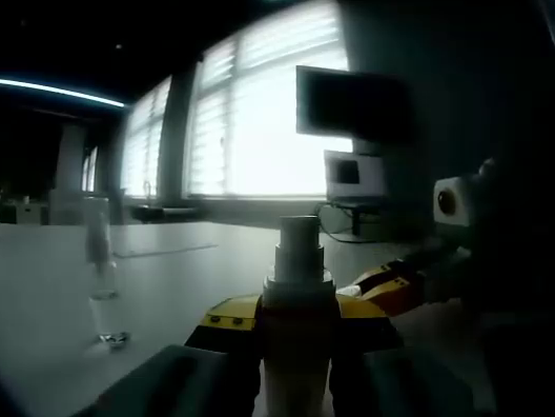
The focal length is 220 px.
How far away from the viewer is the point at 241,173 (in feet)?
5.65

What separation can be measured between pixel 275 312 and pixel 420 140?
46.64 inches

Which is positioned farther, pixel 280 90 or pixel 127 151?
pixel 127 151

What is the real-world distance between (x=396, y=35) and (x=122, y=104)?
408.0cm

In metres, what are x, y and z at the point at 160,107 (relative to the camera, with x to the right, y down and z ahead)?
(-1.618, -1.343, 2.470)

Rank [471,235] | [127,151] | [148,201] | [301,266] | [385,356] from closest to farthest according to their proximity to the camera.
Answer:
[385,356] < [301,266] < [471,235] < [148,201] < [127,151]

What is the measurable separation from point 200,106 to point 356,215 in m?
1.90

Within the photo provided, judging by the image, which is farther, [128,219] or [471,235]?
[128,219]

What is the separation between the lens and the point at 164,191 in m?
2.27

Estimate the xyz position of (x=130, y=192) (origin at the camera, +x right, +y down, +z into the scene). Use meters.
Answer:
(-2.319, -0.229, 2.911)

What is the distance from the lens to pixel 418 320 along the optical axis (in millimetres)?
168

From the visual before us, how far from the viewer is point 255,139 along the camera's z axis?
1.64m

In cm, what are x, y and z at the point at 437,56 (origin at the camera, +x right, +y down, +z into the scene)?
(94.5, -89.1, 79.9)

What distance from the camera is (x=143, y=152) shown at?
2686 mm

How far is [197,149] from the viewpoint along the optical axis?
2.03 m

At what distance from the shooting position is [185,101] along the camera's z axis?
207.8 centimetres

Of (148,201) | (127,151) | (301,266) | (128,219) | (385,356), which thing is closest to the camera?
(385,356)

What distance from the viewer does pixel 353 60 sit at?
1123 mm

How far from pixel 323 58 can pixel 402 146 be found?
2.968ft

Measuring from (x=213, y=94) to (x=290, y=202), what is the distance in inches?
54.29

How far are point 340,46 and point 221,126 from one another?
121.4 centimetres

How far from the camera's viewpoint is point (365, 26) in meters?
1.05
